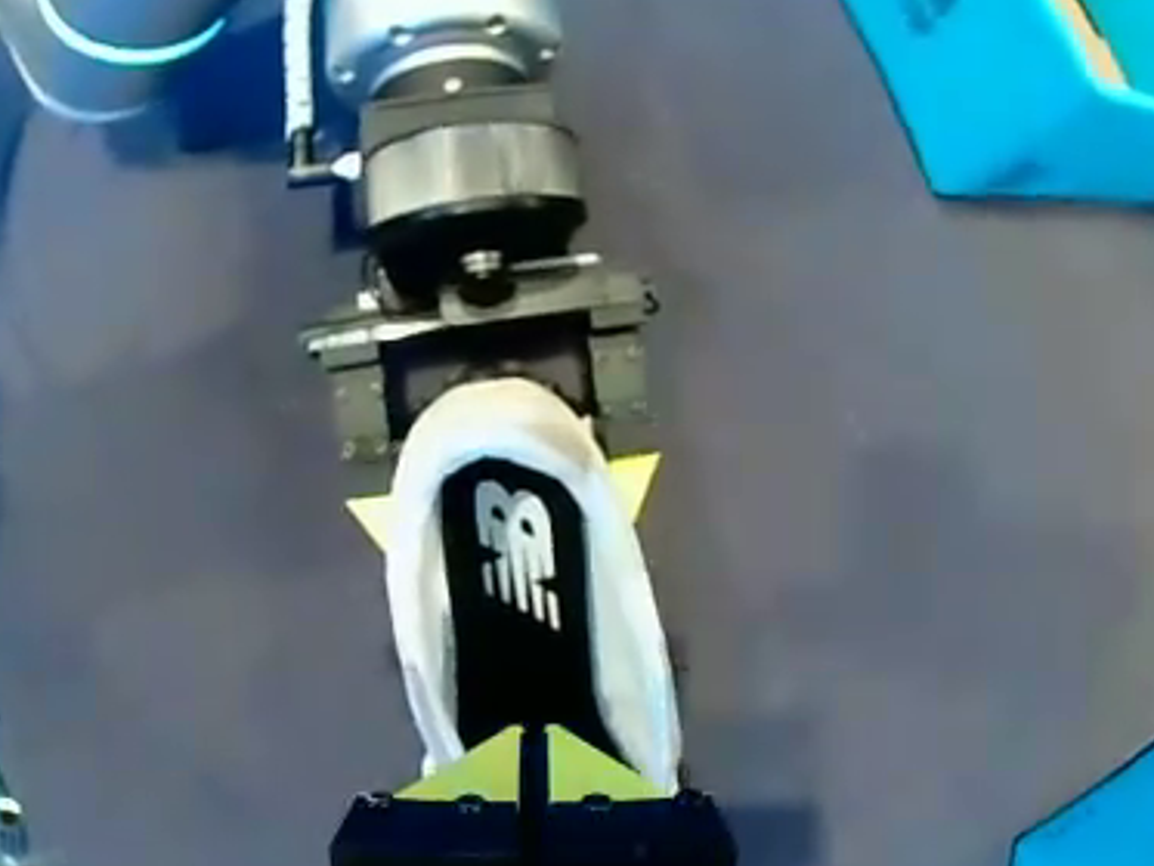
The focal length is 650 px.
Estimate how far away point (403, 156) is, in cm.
16.5
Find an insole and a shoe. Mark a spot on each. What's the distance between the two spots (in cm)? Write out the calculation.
Insole: pixel (515, 542), depth ~ 25.3 cm
Shoe: pixel (524, 604), depth ~ 25.3 cm
Gap across the image ~ 2.5 cm
Depth gap = 25.3 - 25.3 = 0.0 cm
Total distance = sqrt(gap across the image**2 + depth gap**2) = sqrt(2.5**2 + 0.0**2) = 2.5 cm
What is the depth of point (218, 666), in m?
0.294
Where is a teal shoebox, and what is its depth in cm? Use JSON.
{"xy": [1025, 88], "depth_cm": 19.0}
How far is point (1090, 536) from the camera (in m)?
0.295
